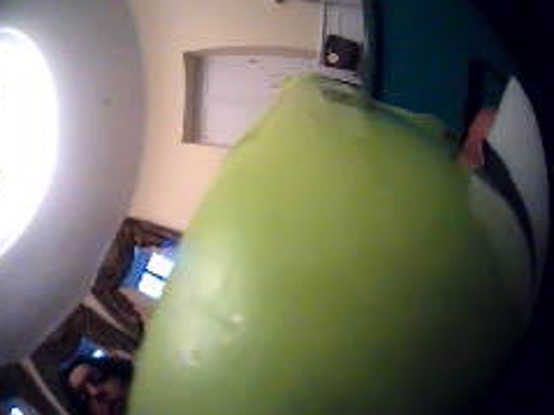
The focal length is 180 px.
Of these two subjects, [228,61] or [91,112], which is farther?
[228,61]

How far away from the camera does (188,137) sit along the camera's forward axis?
8.857 feet

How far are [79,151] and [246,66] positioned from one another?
2.877 m

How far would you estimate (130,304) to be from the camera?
5.933 feet

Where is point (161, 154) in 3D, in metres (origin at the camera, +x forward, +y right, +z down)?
(2.645, -1.990, -0.963)

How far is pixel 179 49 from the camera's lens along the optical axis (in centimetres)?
194.9

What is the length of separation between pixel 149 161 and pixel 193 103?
1324 millimetres

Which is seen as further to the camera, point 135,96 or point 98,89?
point 135,96

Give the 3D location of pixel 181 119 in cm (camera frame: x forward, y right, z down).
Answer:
(248.5, -150.3, -148.0)

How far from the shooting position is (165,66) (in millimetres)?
2092

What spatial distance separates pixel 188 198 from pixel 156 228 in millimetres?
738

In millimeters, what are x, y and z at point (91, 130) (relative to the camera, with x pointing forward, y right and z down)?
(1601, -2654, -1181)

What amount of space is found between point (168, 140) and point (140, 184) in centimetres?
99.3

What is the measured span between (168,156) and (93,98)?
5.219ft

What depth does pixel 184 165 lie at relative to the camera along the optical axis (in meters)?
2.641

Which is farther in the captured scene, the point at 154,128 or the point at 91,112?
the point at 154,128

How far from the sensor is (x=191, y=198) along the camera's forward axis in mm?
2644

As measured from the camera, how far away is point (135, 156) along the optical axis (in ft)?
8.392

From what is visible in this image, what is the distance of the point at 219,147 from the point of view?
2.609 metres

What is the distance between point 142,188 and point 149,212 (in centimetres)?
47.7

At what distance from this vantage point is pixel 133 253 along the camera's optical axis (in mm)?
2169
